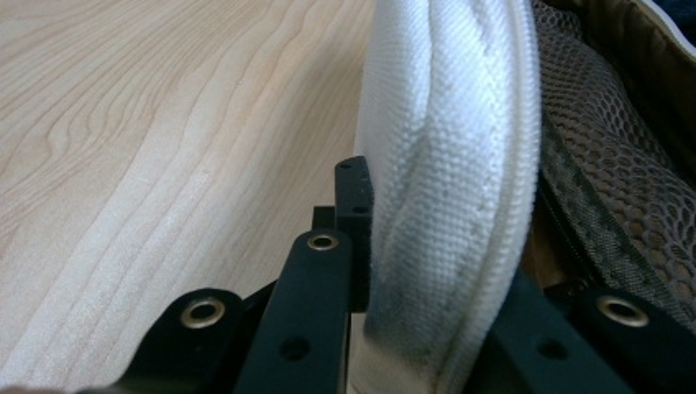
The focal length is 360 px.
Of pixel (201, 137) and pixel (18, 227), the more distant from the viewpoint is pixel (201, 137).
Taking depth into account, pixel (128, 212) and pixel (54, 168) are 3.9cm apart.
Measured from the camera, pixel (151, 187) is 15.5cm away.
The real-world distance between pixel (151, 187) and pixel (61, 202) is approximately 3.3cm.
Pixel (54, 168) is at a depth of 15.0cm.
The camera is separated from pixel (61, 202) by 14.2cm.
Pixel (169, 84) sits 19.0cm from the camera.
